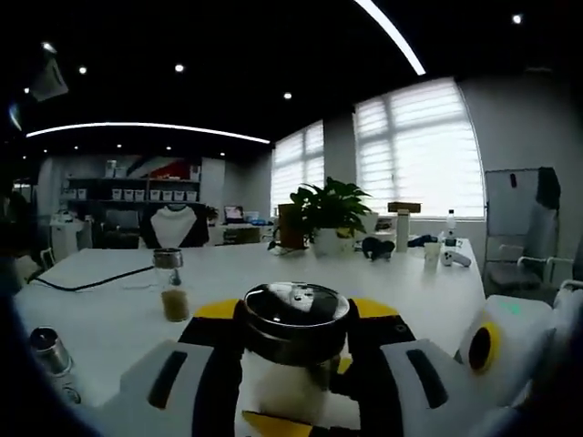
Which has the larger distance to the camera, the spot at pixel (324, 152) or the spot at pixel (453, 154)?
Answer: spot at pixel (324, 152)
How far is the spot at pixel (437, 144) from me, looking through this camera in centimeters? Just the number.
Answer: 166
How much further from the camera does the spot at pixel (211, 249) appear to be than the spot at pixel (278, 337) in centimeters? Just the number.
Answer: 86
